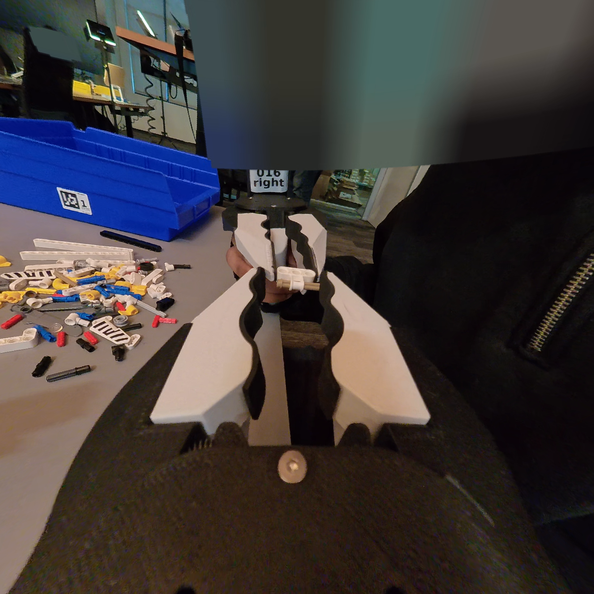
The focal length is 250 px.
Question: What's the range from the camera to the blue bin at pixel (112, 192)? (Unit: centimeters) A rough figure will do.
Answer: About 34 cm.

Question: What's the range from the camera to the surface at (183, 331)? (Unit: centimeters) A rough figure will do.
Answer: About 9 cm.

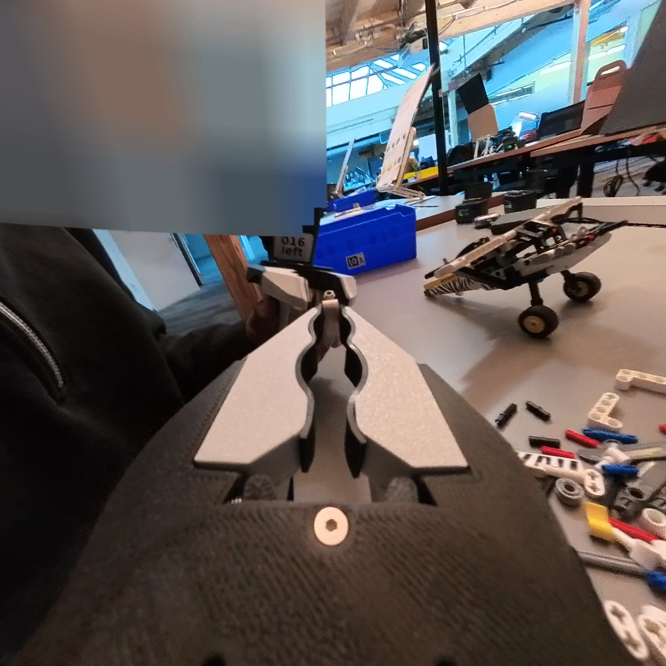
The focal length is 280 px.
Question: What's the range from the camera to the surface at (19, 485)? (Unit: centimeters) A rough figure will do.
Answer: About 14 cm.

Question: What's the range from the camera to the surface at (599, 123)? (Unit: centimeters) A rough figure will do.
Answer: About 168 cm.

